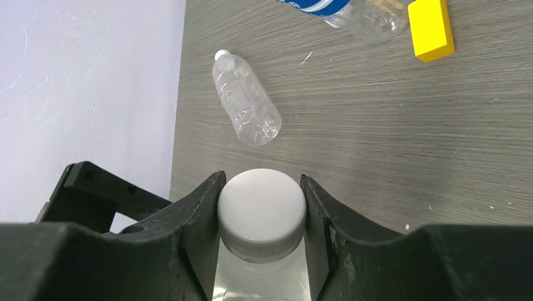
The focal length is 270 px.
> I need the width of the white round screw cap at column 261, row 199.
roughly 0.037 m
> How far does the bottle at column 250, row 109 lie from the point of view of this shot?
roughly 0.350 m
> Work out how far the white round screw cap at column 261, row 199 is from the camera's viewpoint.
roughly 0.121 m
